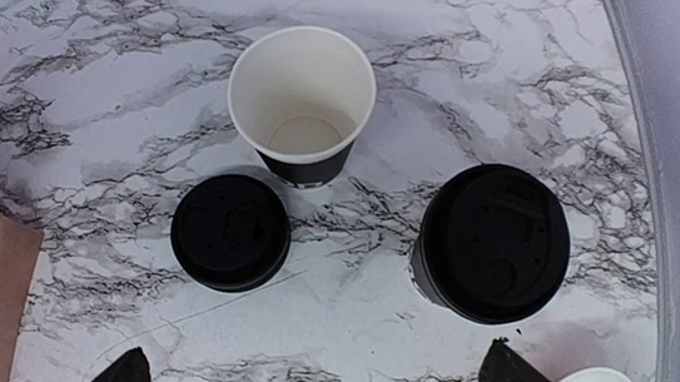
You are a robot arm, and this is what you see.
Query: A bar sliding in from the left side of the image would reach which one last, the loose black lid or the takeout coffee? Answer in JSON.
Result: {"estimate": "the takeout coffee"}
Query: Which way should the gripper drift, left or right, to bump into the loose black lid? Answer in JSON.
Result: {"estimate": "left"}
